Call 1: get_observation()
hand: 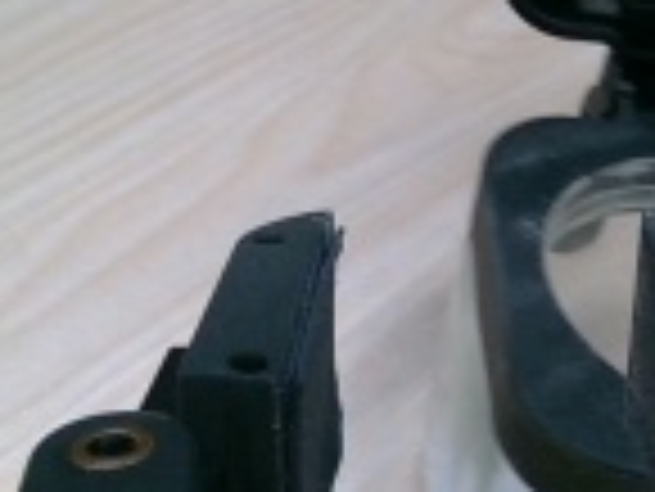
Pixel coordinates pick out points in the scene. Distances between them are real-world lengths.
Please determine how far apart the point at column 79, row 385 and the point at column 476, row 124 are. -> Around 14.4 cm.
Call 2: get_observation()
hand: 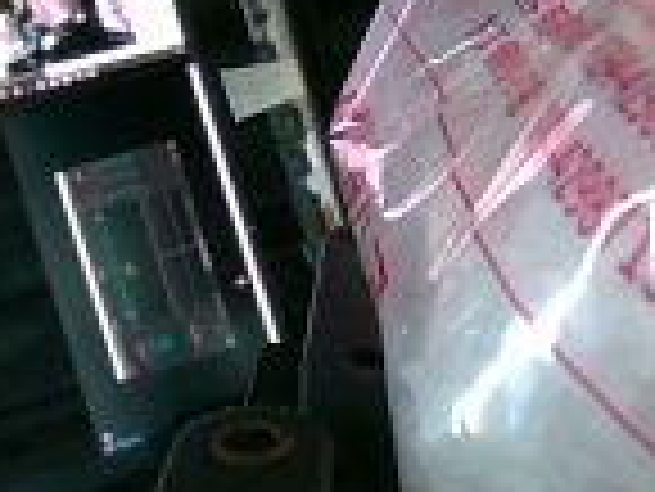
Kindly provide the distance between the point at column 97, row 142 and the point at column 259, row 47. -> Around 38.8 cm.
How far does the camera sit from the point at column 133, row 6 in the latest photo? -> Around 167.1 cm.
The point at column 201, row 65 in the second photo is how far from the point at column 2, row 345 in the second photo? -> Around 87.5 cm.
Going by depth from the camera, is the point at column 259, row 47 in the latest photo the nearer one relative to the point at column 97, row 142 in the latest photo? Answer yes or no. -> Yes.
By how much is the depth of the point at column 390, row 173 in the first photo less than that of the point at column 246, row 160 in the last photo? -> 140.8 cm.
